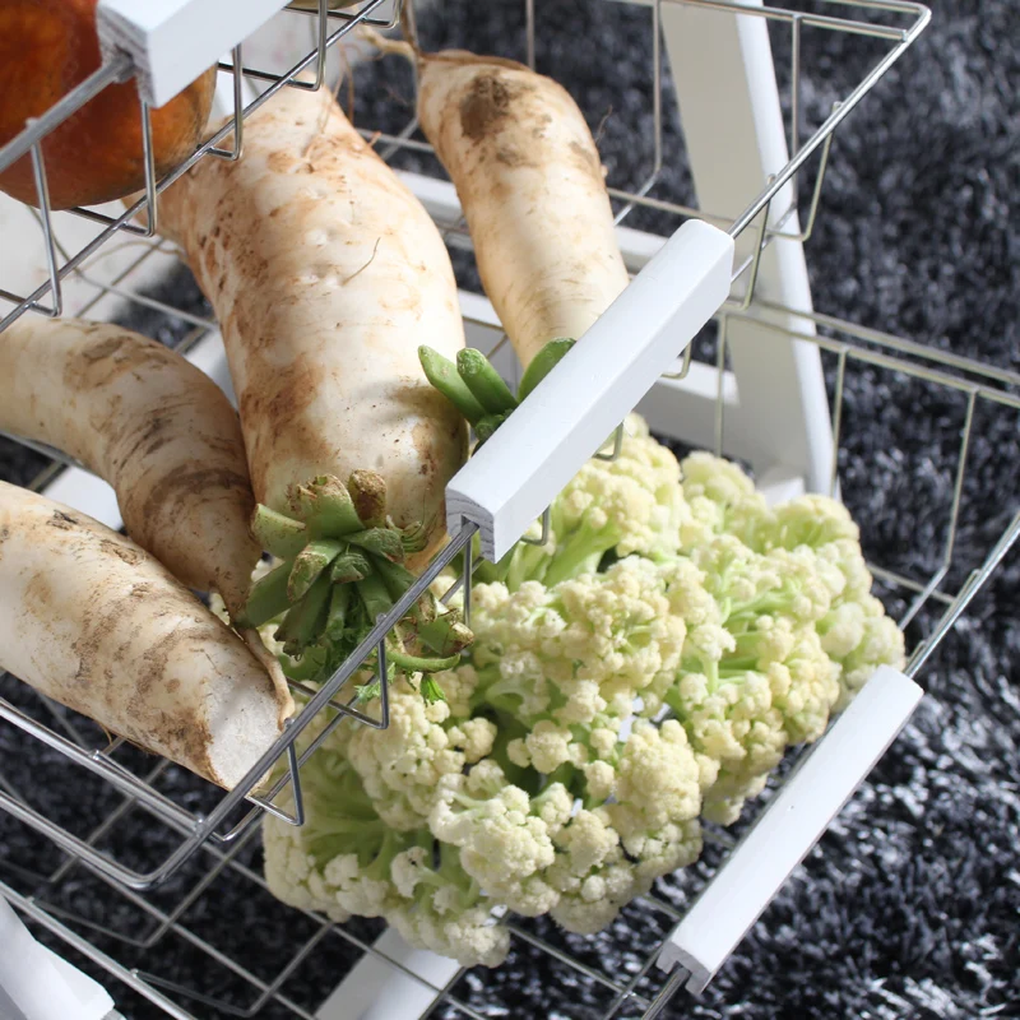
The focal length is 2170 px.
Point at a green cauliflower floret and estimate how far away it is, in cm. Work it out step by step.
Location: (590, 708)
Endpoints: (325, 912), (845, 514)
Size in the image = sqrt((845 - 325)^2 + (912 - 514)^2) = 655 px
Physical size: about 22.7 cm
Depth = focal length * physical size / size in the image = 2170 * 22.7 / 655 = 75.2 cm
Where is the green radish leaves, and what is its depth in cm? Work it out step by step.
Location: (347, 582)
Endpoints: (288, 492), (439, 699)
Size in the image = sqrt((439 - 288)^2 + (699 - 492)^2) = 256 px
Physical size: about 7.1 cm
Depth = focal length * physical size / size in the image = 2170 * 7.1 / 256 = 60.2 cm
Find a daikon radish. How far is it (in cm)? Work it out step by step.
Location: (333, 375)
Endpoints: (287, 89), (394, 661)
Size in the image = sqrt((394 - 287)^2 + (661 - 89)^2) = 582 px
Physical size: about 17.6 cm
Depth = focal length * physical size / size in the image = 2170 * 17.6 / 582 = 65.6 cm
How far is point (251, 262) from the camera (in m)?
0.685
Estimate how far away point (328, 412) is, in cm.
63.9
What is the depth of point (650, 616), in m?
0.715
